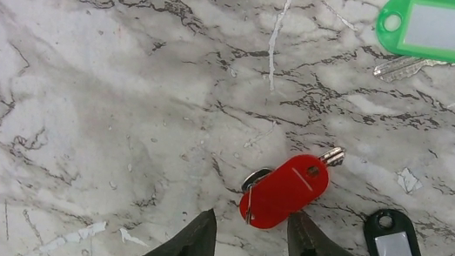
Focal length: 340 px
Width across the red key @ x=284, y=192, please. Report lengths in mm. Somewhere near 23 millimeters.
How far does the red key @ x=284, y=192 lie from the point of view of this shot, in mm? It's about 161 millimeters away.
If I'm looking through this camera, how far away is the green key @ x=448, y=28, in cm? That's 12.5 centimeters.
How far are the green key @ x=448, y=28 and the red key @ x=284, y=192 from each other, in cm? I get 9.3 centimeters.
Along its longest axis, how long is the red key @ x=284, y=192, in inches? Approximately 2.3 inches.
